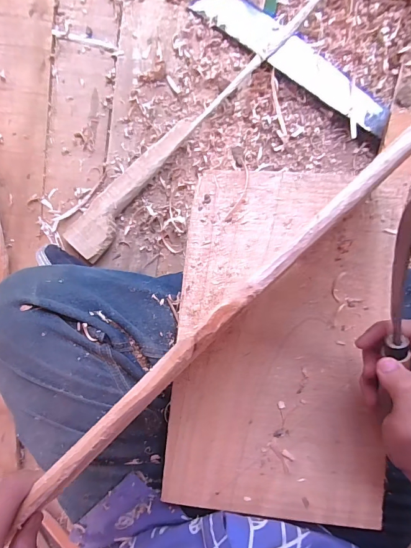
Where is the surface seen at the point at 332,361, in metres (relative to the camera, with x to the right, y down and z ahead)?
(0.118, 0.085, 0.319)

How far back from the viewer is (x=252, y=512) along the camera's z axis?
28.5 centimetres

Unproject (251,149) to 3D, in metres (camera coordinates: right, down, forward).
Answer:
(0.060, -0.156, 0.518)

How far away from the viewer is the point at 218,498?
290 mm

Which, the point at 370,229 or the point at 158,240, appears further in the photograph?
the point at 158,240

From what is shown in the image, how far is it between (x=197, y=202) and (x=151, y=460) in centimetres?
26.7

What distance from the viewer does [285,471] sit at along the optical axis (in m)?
0.29

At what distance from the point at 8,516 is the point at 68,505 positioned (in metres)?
0.21

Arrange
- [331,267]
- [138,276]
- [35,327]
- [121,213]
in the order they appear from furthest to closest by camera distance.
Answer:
[121,213] → [138,276] → [331,267] → [35,327]

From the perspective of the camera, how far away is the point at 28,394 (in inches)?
11.61

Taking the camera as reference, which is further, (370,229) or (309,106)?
(309,106)

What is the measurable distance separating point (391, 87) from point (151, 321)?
17.35 inches

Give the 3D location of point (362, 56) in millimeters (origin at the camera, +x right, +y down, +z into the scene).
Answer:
(197, -262, 523)

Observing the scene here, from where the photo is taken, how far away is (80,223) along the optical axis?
49.9 centimetres

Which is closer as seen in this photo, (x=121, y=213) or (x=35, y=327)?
(x=35, y=327)

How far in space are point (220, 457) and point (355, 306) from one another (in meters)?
0.19

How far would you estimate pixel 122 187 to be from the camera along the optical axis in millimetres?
501

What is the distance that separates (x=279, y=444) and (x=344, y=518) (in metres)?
0.09

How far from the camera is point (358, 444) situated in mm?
297

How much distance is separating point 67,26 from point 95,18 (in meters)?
0.04

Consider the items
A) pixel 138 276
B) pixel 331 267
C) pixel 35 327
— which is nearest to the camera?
pixel 35 327

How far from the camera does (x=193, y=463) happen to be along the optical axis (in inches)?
11.78

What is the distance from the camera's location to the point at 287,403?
1.024ft
